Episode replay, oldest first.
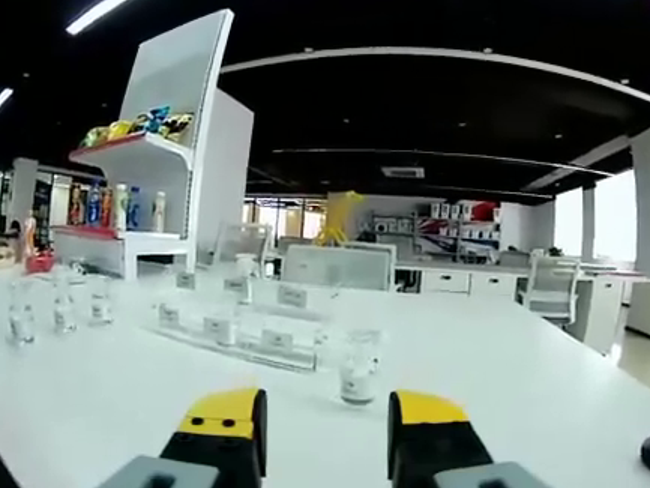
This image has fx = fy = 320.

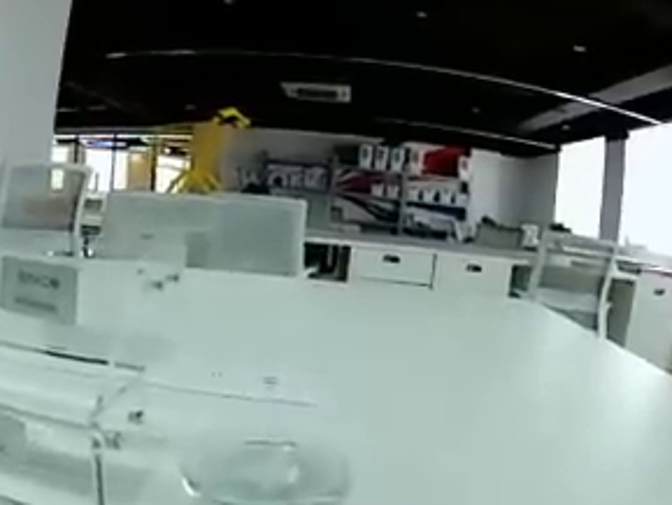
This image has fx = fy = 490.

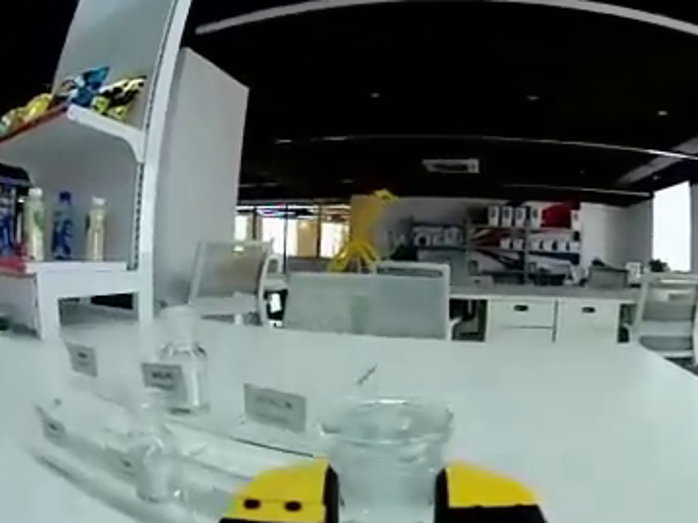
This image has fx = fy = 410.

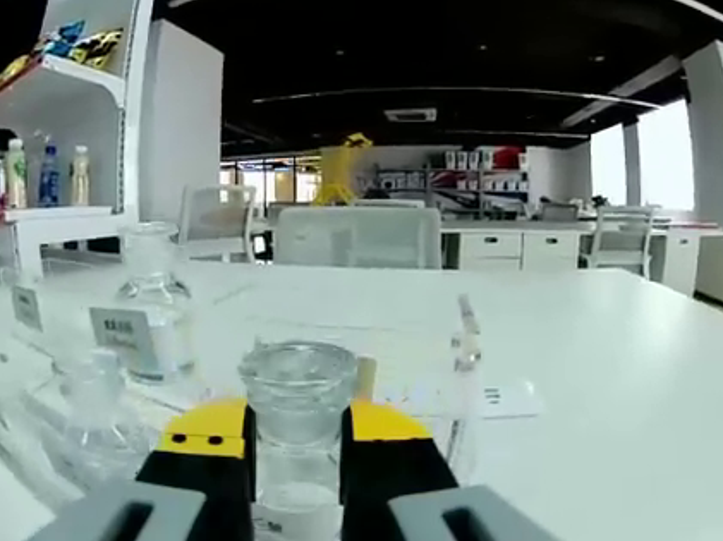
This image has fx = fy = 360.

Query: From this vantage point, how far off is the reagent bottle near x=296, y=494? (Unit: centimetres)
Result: 10.3 centimeters
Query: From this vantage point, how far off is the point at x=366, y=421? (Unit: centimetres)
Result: 9.5 centimeters
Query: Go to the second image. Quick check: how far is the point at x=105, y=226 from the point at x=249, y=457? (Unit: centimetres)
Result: 103.9 centimeters
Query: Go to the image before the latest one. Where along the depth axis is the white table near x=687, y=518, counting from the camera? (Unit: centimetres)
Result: 19.8 centimeters
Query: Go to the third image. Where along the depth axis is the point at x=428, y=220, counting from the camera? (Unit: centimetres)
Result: 516.8 centimeters
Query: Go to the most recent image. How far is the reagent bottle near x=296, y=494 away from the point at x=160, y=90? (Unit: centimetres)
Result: 313.3 centimeters
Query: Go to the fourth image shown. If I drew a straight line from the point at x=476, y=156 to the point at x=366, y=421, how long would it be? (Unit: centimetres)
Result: 607.8 centimeters
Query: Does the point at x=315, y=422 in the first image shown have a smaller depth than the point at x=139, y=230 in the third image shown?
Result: Yes
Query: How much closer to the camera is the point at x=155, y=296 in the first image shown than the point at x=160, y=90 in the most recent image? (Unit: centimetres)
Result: 153.1 centimeters
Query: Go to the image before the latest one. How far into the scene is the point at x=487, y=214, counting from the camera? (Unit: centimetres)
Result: 491.8 centimeters
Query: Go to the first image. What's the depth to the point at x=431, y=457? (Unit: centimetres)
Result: 6.2 centimeters
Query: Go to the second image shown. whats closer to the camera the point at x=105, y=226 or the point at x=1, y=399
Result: The point at x=1, y=399
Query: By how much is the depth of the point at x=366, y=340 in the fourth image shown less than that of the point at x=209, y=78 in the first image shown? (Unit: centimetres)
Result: 83.1 centimeters
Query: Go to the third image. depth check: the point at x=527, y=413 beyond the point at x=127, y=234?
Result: No
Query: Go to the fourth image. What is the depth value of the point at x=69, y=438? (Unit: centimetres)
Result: 12.5 centimeters
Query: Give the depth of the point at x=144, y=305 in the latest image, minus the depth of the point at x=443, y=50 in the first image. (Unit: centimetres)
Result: -217.8 centimeters
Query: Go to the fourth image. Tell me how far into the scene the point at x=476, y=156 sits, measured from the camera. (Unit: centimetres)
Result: 555.5 centimeters
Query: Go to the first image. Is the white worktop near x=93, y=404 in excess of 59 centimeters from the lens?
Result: No
